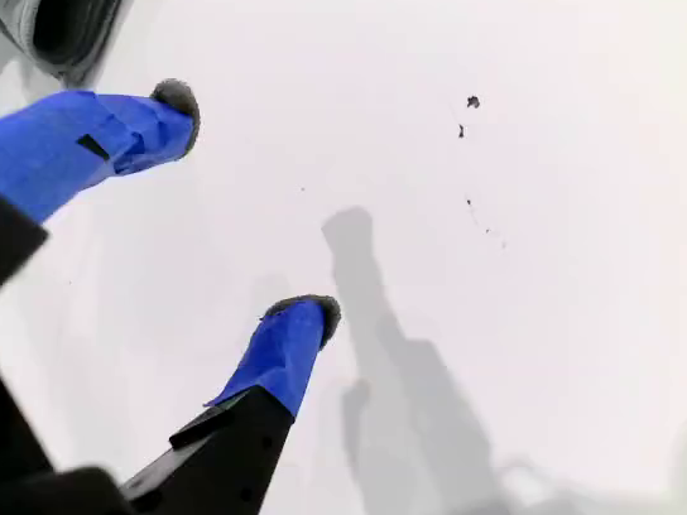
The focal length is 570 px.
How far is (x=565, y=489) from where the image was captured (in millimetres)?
150

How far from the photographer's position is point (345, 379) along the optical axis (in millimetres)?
184

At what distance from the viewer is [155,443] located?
0.230m

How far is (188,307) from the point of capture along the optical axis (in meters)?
0.218

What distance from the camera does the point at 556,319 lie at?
151mm

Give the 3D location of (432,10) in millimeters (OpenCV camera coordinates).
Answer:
(26, -71, 162)

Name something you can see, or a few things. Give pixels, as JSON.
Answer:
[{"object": "bare desk", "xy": [558, 195]}]

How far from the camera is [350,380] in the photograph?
18.3 centimetres

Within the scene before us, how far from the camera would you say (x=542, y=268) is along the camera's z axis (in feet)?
0.496

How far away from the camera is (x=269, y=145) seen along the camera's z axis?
0.634 feet
